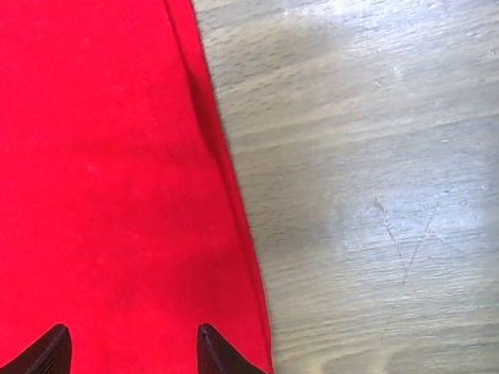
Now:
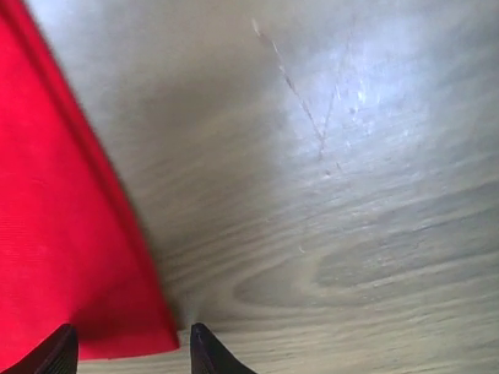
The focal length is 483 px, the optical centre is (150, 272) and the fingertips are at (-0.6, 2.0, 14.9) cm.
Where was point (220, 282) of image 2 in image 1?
[314, 358]
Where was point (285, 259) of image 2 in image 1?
[366, 349]
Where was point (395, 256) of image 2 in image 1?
[448, 362]
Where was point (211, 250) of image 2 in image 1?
[312, 333]
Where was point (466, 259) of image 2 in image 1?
out of view
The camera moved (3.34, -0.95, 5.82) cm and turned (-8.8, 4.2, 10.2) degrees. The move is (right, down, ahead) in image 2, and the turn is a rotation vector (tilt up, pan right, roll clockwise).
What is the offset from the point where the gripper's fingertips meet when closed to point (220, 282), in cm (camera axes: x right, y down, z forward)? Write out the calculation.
In image 1: (314, 358)
Lens distortion: small
Corrected for the turn = (314, 358) rotated by (8.8, -4.2, -10.2) degrees = (280, 256)
Shift in x = 280 - 220 = 60 px
Pixels from centre = 280 - 150 = 130 px
Depth = (focal length * move right - pixels from centre * move ahead) / shift = (483 * 3.34 - 130 * 5.82) / 60 = (1613.22 - 756.6) / 60 = 856.62 / 60 = 14.3 cm
Right of the camera = (x - centre x) * depth / focal length = (220 - 150) * 14.3 / 483 = 2.1 cm
Down from the camera = (y - centre y) * depth / focal length = (282 - 272) * 14.3 / 483 = 0.3 cm
From the fingertips = (right, down, depth) - fingertips = (2.1, 0.3, 14.3) - (-0.6, 2.0, 14.9) = (2.7, -1.7, -0.6) cm
Would closing now pinch that exact spot? maybe
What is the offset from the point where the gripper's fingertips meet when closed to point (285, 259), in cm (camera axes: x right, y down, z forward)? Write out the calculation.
In image 1: (366, 349)
Lens distortion: small
Corrected for the turn = (366, 349) rotated by (8.8, -4.2, -10.2) degrees = (327, 239)
Shift in x = 327 - 285 = 42 px
Pixels from centre = 327 - 150 = 177 px
Depth = (focal length * move right - pixels from centre * move ahead) / shift = (483 * 3.34 - 177 * 5.82) / 42 = (1613.22 - 1030.14) / 42 = 583.08 / 42 = 13.9 cm
Right of the camera = (x - centre x) * depth / focal length = (285 - 150) * 13.9 / 483 = 3.9 cm
Down from the camera = (y - centre y) * depth / focal length = (259 - 272) * 13.9 / 483 = -0.4 cm
From the fingertips = (right, down, depth) - fingertips = (3.9, -0.4, 13.9) - (-0.6, 2.0, 14.9) = (4.5, -2.4, -1.0) cm
Would closing now pinch that exact spot? no
